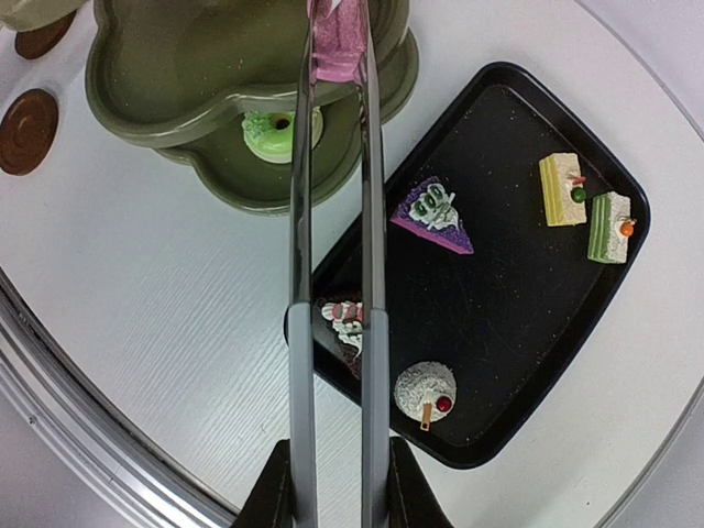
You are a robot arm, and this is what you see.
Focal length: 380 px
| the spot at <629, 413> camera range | 329 mm. |
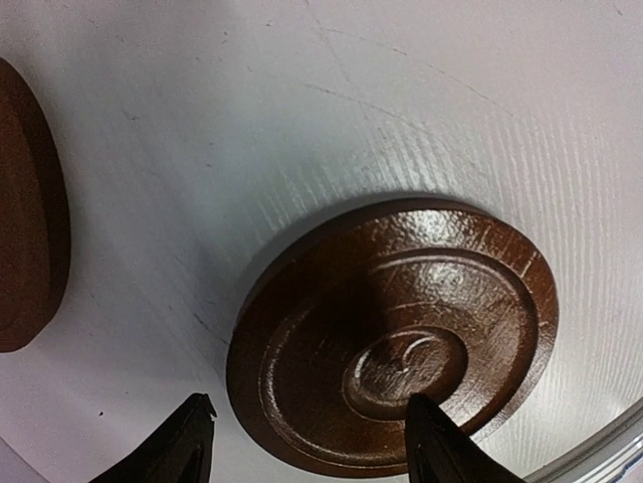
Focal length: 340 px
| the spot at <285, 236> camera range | 88 mm. |
